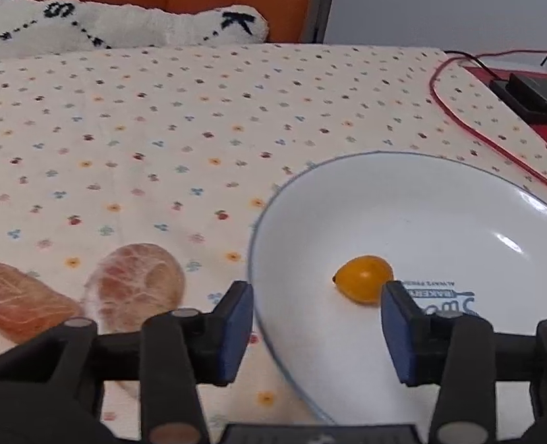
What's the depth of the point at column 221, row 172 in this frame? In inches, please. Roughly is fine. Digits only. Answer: 13
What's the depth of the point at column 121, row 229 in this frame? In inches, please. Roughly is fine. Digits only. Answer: 11
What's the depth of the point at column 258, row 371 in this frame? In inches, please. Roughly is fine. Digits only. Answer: 9
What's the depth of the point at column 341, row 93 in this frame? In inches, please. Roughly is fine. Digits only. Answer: 17
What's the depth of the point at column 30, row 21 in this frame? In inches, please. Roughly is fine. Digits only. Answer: 24
